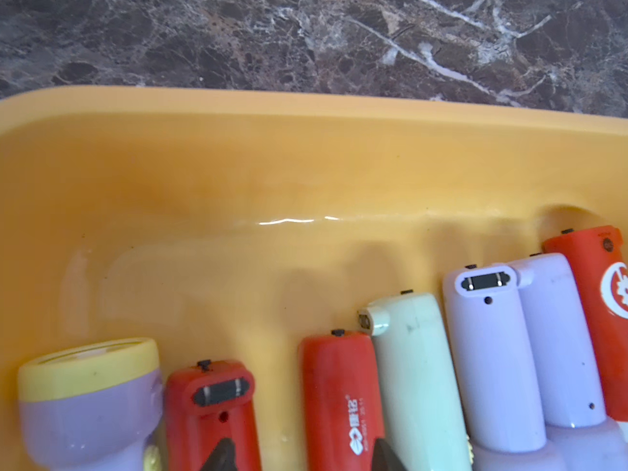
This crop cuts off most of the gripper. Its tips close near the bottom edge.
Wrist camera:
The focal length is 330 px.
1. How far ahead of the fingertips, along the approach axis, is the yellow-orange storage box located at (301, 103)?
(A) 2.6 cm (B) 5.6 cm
(B) 5.6 cm
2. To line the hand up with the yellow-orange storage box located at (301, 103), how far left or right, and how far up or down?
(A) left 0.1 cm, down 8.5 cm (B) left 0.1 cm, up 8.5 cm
(B) left 0.1 cm, up 8.5 cm
